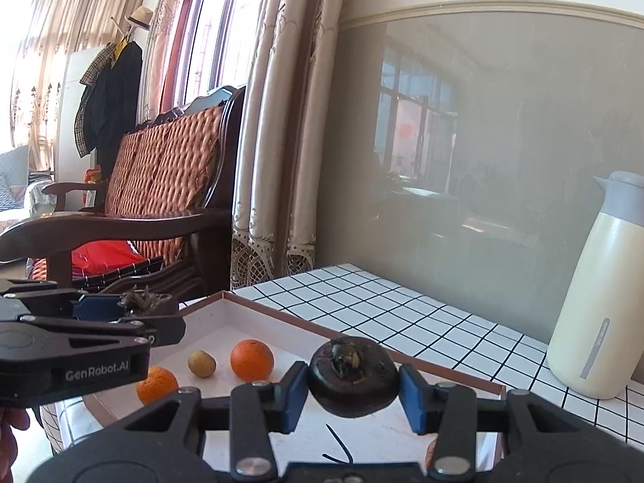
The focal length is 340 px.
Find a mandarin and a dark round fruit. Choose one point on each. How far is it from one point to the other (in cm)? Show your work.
Mandarin: at (250, 359), depth ~ 30.2 cm
Dark round fruit: at (356, 379), depth ~ 13.1 cm
Offset across the image ~ 10.3 cm
Depth offset = 30.2 - 13.1 = 17.1 cm
Straight-line distance = sqrt(offset across the image**2 + depth offset**2) = sqrt(10.3**2 + 17.1**2) = 20.0 cm
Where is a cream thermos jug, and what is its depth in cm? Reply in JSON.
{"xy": [612, 302], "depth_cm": 30.0}
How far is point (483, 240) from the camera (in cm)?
53.1
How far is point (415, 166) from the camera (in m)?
0.59
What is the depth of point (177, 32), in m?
1.32
